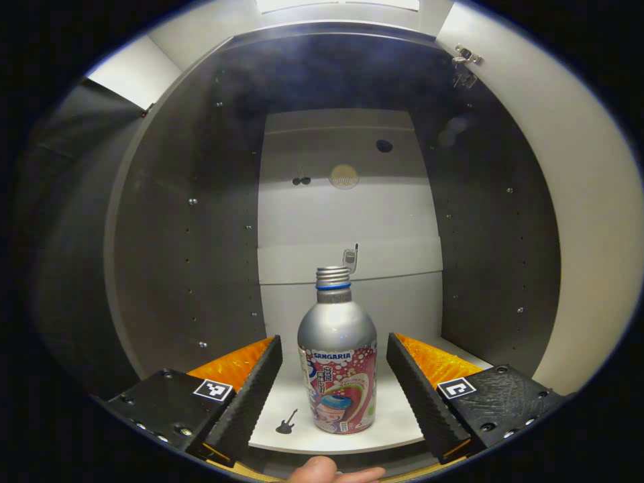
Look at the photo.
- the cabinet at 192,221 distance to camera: 7.2 inches.
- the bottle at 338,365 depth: 4.7 inches.
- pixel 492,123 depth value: 6.1 inches.
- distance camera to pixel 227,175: 10.2 inches.
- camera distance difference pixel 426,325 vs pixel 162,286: 7.5 inches.
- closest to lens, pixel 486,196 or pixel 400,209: Pixel 486,196.
